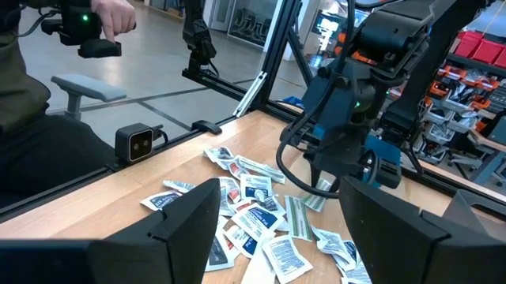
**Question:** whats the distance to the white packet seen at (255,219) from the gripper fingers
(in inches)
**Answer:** Around 9.5 in, I'd say.

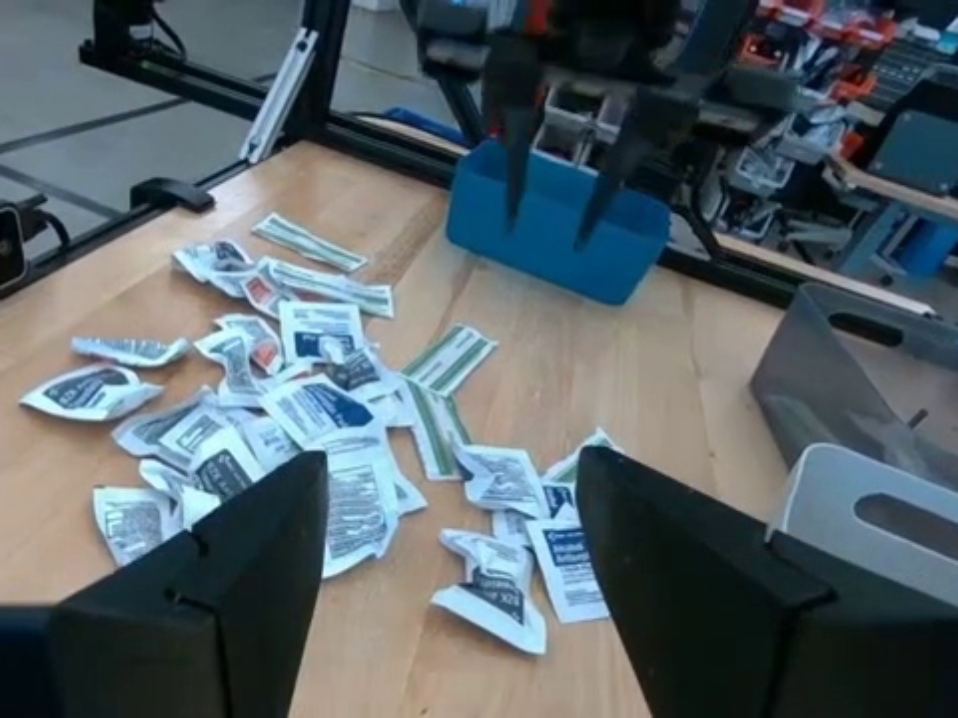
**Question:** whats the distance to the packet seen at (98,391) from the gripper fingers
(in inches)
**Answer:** Around 10.2 in, I'd say.

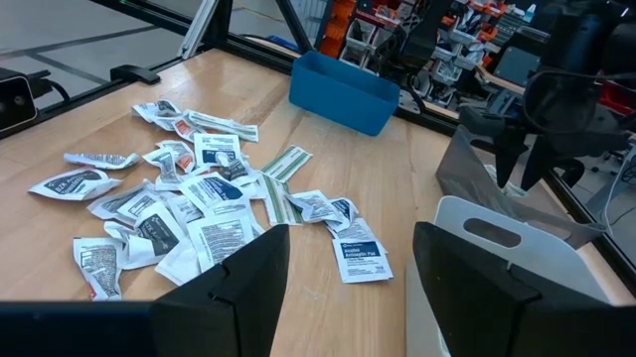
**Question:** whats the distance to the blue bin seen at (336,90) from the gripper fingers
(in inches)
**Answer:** Around 17.5 in, I'd say.

